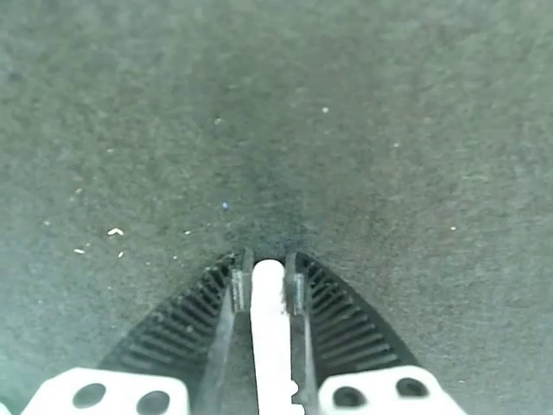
1. Please tell me the depth of the spot at pixel (213, 133) as seen from the camera. I need it in cm. No need to be exact. Tell me briefly.
The depth is 12 cm.
2. Camera distance of the spot at pixel (351, 220) (cm)? No need to be exact. Tell me briefly.
13 cm or so.
3. Less than 5 cm between the lens and the spot at pixel (236, 299)? Return a boolean.
false
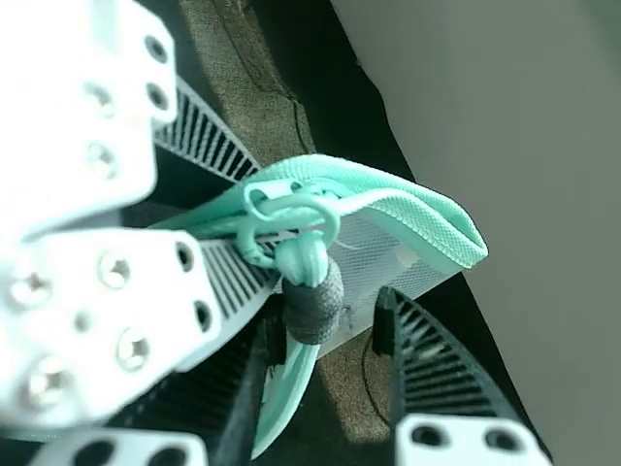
4. Please tell me the depth of the spot at pixel (536, 194) as seen from the camera. I need it in cm. No need to be exact. Tell me briefly.
The depth is 37 cm.
5. Camera distance of the spot at pixel (217, 388) (cm)? No need to be exact. Tell me briefly.
9 cm or so.
6. Less than 20 cm between the lens and the spot at pixel (454, 426)? Return a boolean.
true
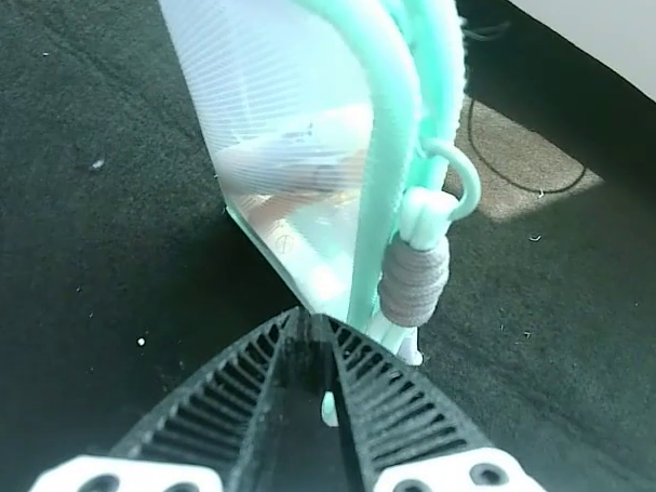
7. Please tell me the depth of the spot at pixel (544, 170) as seen from the camera. I need it in cm. No need to be exact. Tell me briefly.
The depth is 38 cm.
8. Camera distance of the spot at pixel (578, 172) (cm)? No need to be exact. Tell me briefly.
38 cm or so.
9. Less than 62 cm between the lens and the spot at pixel (559, 297)? Return a boolean.
true
